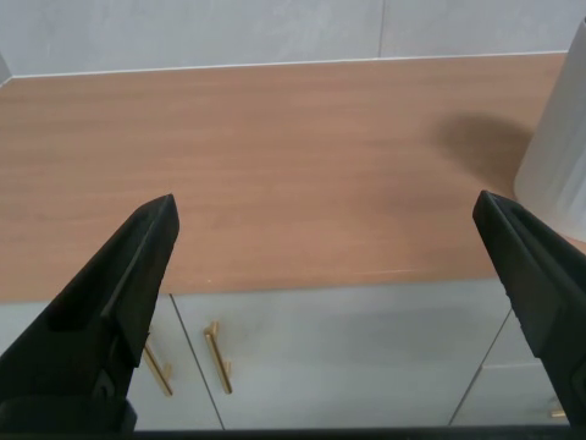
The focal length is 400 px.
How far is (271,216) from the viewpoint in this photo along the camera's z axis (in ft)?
1.583

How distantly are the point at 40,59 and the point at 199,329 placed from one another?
724 mm

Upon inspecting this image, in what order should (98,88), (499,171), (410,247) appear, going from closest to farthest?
(410,247) < (499,171) < (98,88)

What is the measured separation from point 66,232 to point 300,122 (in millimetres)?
383

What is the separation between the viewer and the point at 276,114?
682 millimetres

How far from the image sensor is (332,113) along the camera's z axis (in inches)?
26.84

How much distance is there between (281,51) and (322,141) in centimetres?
33.8

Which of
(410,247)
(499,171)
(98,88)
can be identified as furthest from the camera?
(98,88)

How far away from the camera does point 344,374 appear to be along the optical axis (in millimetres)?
587

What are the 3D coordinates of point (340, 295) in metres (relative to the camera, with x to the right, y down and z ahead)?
(0.052, 0.082, 0.428)

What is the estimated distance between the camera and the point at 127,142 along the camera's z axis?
62.7 centimetres

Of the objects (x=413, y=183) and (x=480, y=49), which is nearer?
(x=413, y=183)

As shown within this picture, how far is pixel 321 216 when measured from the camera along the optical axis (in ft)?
1.575

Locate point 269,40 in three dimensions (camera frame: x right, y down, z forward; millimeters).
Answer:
(-49, -374, 826)

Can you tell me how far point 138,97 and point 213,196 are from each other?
36.1 cm

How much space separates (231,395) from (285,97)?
0.525m

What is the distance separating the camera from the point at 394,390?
0.646 m

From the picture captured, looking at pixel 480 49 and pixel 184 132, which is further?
pixel 480 49

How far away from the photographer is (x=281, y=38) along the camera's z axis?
0.824 meters

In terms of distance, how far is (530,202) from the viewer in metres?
0.454

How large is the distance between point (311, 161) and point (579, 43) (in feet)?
1.080

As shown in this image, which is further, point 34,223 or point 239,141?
point 239,141

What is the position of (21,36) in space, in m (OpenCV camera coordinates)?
(-0.548, -0.371, 0.797)
